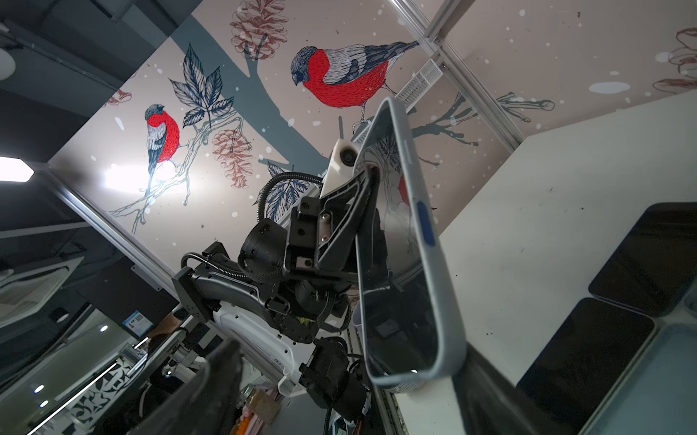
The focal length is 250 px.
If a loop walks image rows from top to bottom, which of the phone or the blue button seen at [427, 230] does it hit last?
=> the phone
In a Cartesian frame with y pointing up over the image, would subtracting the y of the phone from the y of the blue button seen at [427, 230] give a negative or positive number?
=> positive
